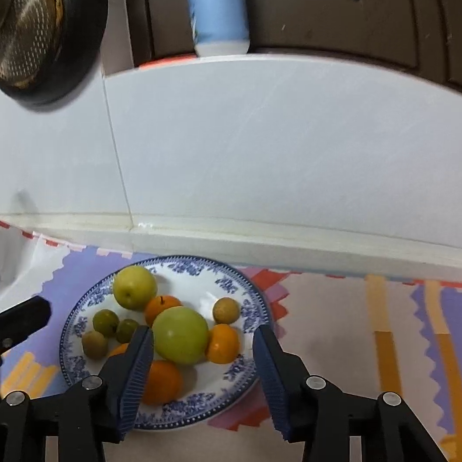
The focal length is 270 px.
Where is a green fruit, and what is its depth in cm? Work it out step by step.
Pixel: (181, 331)
Opposite edges: (180, 306), (180, 363)
Size in the image = 363 − 306 = 57 px
Physical size ≈ 4.7 cm
Depth = focal length × physical size ÷ size in the image = 270 × 4.7 ÷ 57 = 22.3 cm
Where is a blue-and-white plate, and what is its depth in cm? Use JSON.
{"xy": [198, 282], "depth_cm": 31.6}
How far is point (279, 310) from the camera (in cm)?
27.8
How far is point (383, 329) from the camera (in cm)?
23.4
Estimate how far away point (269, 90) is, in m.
0.21
